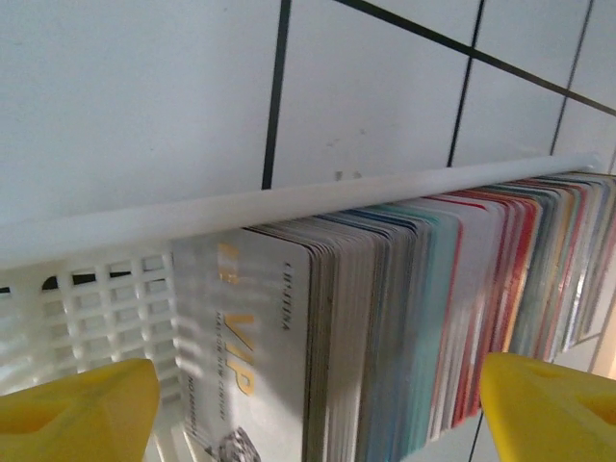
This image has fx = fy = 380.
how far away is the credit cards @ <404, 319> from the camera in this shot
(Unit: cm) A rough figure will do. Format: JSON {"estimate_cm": 11}
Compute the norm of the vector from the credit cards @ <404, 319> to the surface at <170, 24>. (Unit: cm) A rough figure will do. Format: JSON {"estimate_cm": 11}
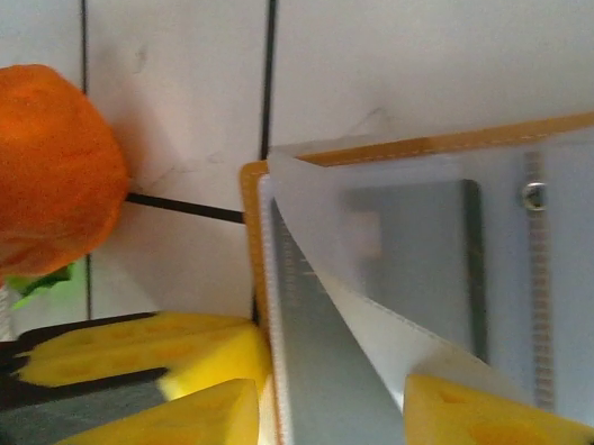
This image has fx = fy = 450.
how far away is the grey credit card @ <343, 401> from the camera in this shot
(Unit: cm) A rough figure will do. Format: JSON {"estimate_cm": 11}
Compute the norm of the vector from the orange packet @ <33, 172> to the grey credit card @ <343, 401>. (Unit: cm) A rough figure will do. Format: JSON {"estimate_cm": 11}
